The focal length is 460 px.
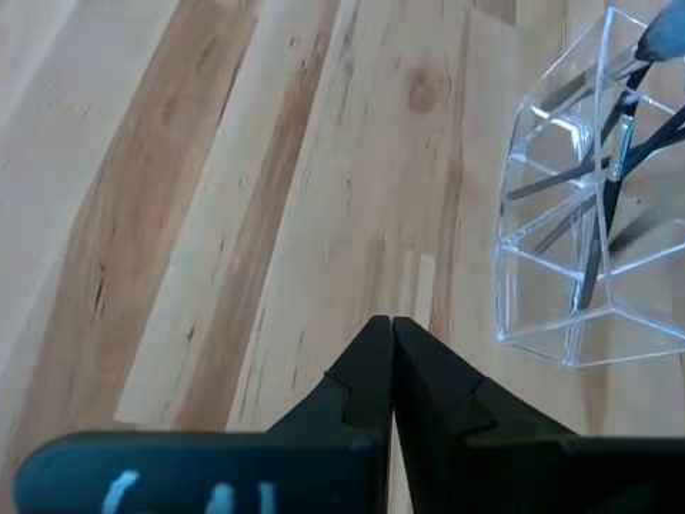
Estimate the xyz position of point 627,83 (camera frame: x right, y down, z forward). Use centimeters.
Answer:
(15.1, -9.2, 24.0)

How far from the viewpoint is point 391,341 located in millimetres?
90

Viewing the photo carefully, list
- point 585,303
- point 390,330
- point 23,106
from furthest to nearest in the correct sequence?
point 585,303 > point 23,106 > point 390,330

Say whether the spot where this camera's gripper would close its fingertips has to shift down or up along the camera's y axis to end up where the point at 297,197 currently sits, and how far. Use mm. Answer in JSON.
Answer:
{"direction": "up", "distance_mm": 52}

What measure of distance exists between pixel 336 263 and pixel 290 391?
2.68 inches

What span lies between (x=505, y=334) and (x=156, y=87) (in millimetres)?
230

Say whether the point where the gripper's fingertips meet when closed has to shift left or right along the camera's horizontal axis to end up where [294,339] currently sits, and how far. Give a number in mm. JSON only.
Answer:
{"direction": "left", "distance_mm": 36}

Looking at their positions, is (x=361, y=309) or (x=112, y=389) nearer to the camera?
(x=112, y=389)

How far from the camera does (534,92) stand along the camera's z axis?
0.33 m

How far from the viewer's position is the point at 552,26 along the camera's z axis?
36.8 centimetres

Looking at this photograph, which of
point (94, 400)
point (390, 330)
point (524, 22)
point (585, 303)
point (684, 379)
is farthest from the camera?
point (524, 22)

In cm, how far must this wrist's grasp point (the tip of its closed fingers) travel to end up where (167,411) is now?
13.0

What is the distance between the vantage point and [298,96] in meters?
0.27

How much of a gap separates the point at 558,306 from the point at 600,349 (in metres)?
0.04

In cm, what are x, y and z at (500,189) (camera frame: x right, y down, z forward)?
(10.0, -4.3, 29.1)

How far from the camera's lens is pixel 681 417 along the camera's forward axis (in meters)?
0.28

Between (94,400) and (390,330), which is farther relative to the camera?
(94,400)

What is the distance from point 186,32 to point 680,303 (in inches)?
14.00

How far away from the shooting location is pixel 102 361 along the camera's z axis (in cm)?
19.4

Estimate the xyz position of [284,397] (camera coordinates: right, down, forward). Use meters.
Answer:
(-0.026, 0.064, 0.210)

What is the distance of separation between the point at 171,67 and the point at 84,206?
0.297 feet

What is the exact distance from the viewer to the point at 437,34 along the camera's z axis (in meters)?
0.32

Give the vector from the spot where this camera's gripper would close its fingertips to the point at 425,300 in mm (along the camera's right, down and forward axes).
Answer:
(32, 3, 139)

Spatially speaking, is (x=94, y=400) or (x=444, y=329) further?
(x=444, y=329)

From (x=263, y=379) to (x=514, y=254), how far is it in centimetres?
16.4

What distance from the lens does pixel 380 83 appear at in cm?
29.0

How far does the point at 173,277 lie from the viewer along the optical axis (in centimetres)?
21.4
